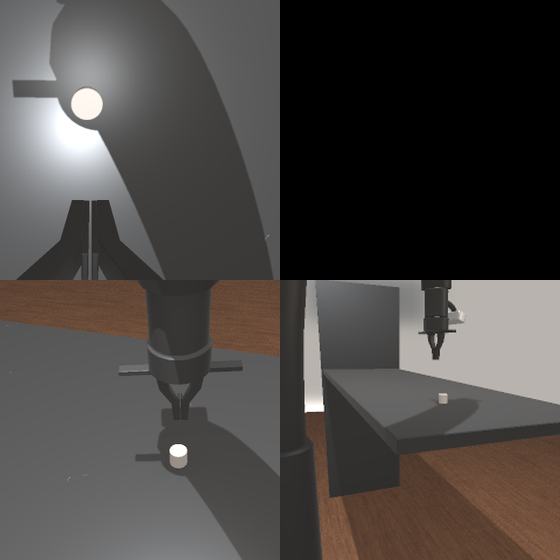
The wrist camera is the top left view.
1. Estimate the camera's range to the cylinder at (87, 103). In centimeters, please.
18.1
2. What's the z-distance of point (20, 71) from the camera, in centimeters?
18.6
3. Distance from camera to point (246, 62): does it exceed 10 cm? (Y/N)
Y
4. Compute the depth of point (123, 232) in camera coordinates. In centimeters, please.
24.7
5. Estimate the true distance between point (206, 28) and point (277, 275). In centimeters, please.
27.4
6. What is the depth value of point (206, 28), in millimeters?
209
